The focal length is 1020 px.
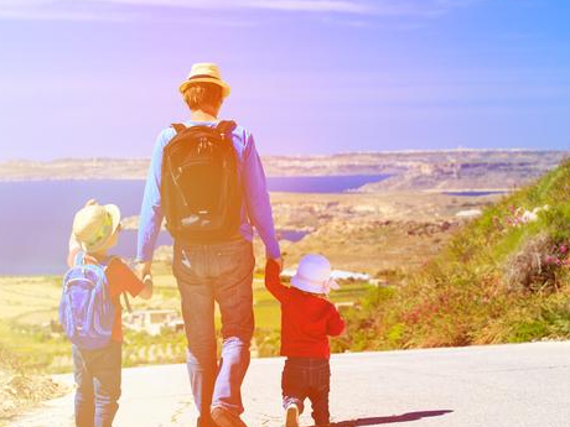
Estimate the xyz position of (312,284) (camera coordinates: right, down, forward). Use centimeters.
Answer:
(19, 48, 691)

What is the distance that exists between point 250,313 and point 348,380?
305 cm

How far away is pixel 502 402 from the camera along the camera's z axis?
742 centimetres

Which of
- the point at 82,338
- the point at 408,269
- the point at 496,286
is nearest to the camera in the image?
the point at 82,338

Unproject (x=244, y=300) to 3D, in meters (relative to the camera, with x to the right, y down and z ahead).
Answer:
(-0.26, 0.56, 6.56)

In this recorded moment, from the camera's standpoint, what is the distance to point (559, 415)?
684cm

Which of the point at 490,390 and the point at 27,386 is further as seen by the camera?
the point at 27,386

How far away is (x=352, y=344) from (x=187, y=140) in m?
11.1

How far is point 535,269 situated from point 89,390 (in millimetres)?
8954

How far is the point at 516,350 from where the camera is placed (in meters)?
10.9

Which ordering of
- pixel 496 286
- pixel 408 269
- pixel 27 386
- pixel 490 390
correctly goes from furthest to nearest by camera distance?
pixel 408 269 > pixel 496 286 > pixel 27 386 > pixel 490 390

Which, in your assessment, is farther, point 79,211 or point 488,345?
point 488,345

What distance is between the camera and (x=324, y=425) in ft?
22.8

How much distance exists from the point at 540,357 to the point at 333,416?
330cm

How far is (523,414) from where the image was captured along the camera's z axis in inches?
274

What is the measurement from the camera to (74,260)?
6.76 m

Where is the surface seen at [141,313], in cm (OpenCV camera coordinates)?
(-1049, 736, 7425)

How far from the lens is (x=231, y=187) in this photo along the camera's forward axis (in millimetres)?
6426

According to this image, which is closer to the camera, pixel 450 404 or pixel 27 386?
pixel 450 404

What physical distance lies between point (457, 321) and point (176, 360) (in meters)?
23.2

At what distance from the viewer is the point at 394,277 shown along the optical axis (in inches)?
859

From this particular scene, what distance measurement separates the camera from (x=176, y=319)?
72215mm

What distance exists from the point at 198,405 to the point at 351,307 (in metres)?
14.2
